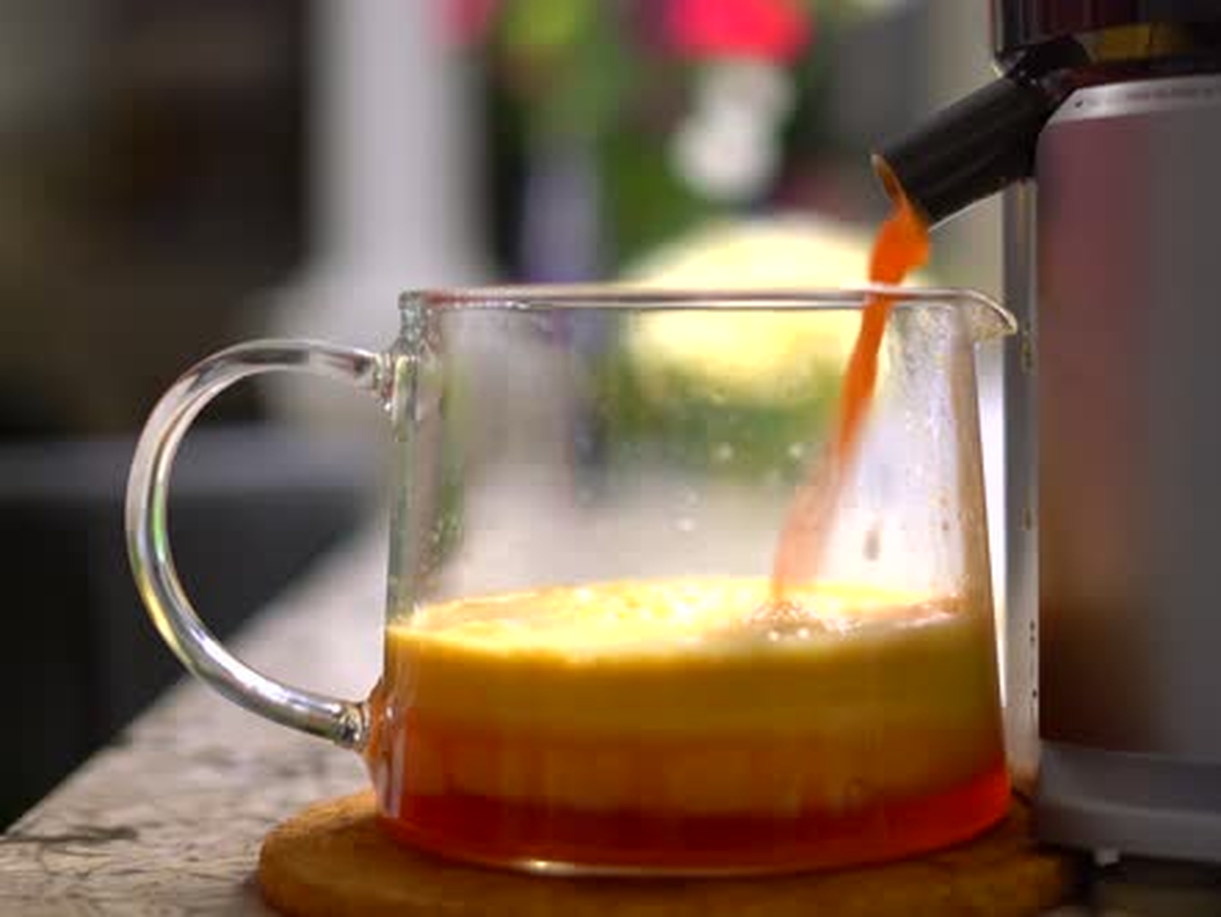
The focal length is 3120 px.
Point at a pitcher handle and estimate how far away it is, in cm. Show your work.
Position in the image: (158, 548)
Edge pixels: (227, 349), (236, 702)
Span in pixels = √((236 − 227)² + (702 − 349)²) = 353 px
Real span ≈ 7.0 cm
Depth = focal length × real span ÷ span in pixels = 3120 × 7.0 ÷ 353 = 61.9 cm
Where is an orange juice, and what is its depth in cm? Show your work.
Position in the image: (691, 725)
Edge pixels: (377, 730), (995, 725)
Span in pixels = √((995 − 377)² + (730 − 725)²) = 618 px
Real span ≈ 11.6 cm
Depth = focal length × real span ÷ span in pixels = 3120 × 11.6 ÷ 618 = 58.6 cm
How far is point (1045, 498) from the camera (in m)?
0.622
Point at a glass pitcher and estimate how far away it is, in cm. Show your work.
Position in the image: (650, 578)
Edge pixels: (128, 504), (990, 628)
Span in pixels = √((990 − 128)² + (628 − 504)²) = 871 px
Real span ≈ 16.8 cm
Depth = focal length × real span ÷ span in pixels = 3120 × 16.8 ÷ 871 = 60.2 cm
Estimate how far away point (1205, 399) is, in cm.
59.5
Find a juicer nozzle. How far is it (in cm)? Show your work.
Position in the image: (979, 136)
Edge pixels: (904, 197), (1084, 51)
Span in pixels = √((1084 − 904)² + (197 − 51)²) = 232 px
Real span ≈ 4.6 cm
Depth = focal length × real span ÷ span in pixels = 3120 × 4.6 ÷ 232 = 61.9 cm
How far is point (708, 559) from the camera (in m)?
0.628
